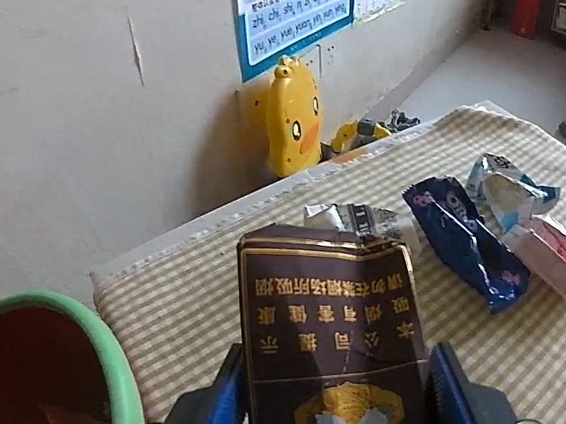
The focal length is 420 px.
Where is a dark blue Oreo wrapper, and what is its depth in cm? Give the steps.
Position in the image: (438, 201)
Endpoints: (419, 182), (513, 302)
Size in pixels = sqrt((513 - 419)^2 + (302 - 182)^2) = 152 px
Actual size: about 11.9 cm
Depth = focal length * actual size / size in pixels = 420 * 11.9 / 152 = 32.9 cm
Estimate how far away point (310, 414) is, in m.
0.10
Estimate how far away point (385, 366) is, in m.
0.11
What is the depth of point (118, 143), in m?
0.48
